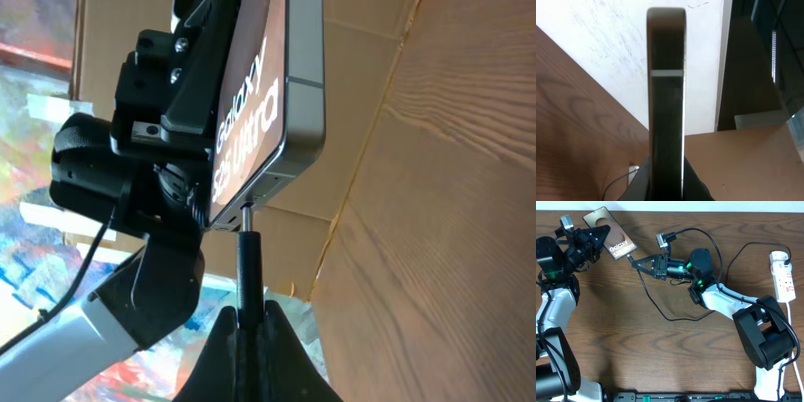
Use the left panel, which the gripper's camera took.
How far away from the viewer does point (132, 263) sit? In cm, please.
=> 25.0
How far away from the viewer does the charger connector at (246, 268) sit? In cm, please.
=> 9.2
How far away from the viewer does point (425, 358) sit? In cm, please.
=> 40.5
